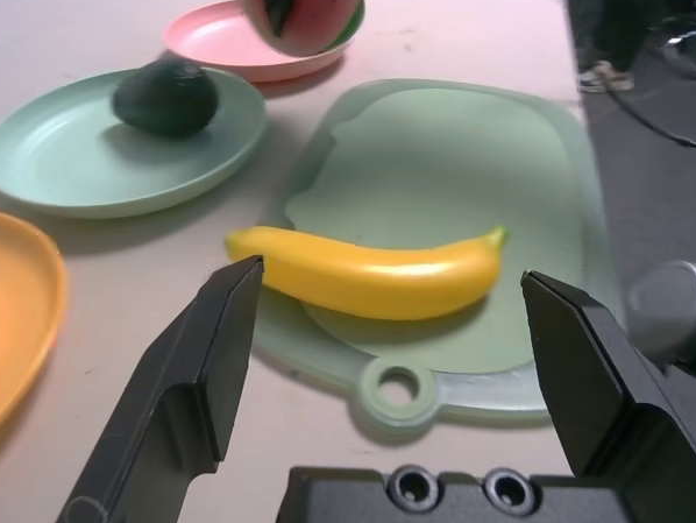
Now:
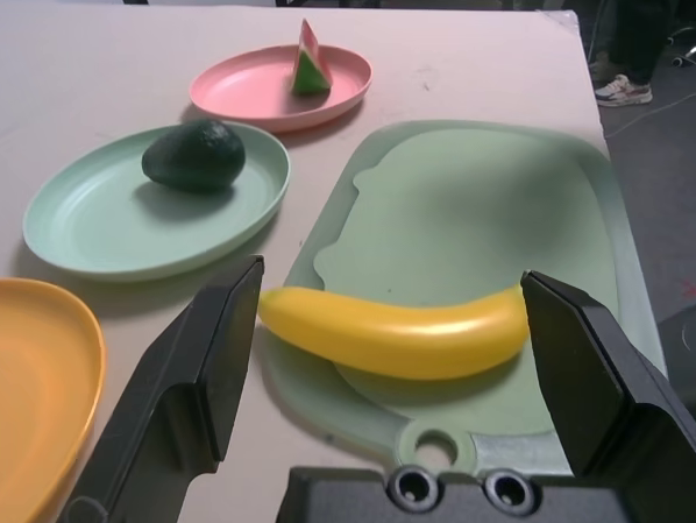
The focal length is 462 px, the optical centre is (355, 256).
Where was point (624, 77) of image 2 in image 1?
[606, 63]
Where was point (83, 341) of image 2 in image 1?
[43, 274]
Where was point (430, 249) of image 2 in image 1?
[403, 201]
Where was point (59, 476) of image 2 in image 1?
[14, 400]
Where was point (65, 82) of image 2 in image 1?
[30, 18]
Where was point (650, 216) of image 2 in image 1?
[621, 201]
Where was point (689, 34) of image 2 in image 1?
[671, 25]
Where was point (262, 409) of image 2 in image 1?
hidden
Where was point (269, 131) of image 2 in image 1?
[246, 79]
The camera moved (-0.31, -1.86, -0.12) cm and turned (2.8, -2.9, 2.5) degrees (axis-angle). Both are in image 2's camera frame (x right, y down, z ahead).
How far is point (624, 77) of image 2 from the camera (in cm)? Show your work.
Same point in image 1: (606, 63)
Lens distortion: small
Without the rotation = (606, 63) rotated by (-2.8, 2.9, -2.5) degrees = (623, 73)
Parallax in y = 73 − 77 = -4 px, too small to triangulate
Depth ≈ 200.7 cm
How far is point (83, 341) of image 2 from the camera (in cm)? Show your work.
Same point in image 1: (43, 274)
Lens distortion: small
Without the rotation = (43, 274) rotated by (-2.8, 2.9, -2.5) degrees = (76, 308)
Parallax in y = 308 − 341 = -33 px
Pixels from centre = 308 − 256 = 52 px
Depth = (focal length × move down − pixels from centre × move ahead) / parallax = (462 × (-1.86) − 52 × (-0.12)) / (-33) = (-859.32 − (-6.24)) / (-33) = -853.08 / (-33) = 25.9 cm
